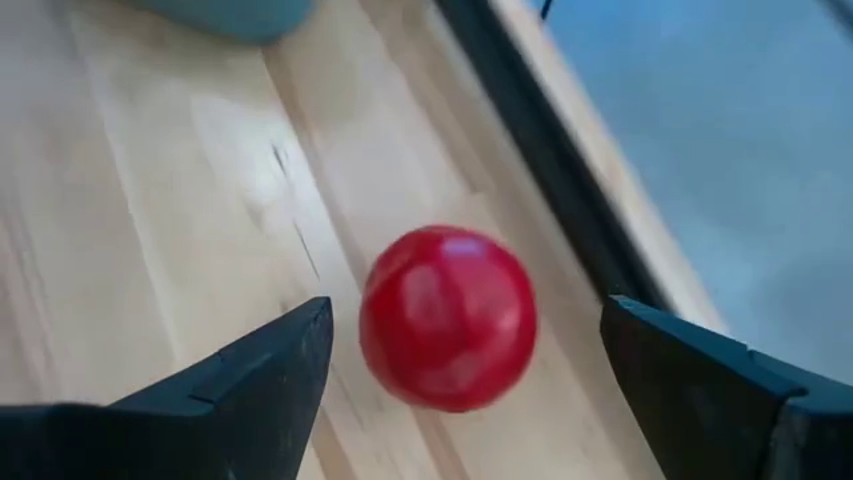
Prompt: How far is the round red tomato near (448,307) from where the picture was taken? Answer in inches.
Response: 4.9

Prompt: What's the sideways correction so the jaws line up with the round red tomato near (448,307)? Answer in inches.
Response: 0.3 to the left

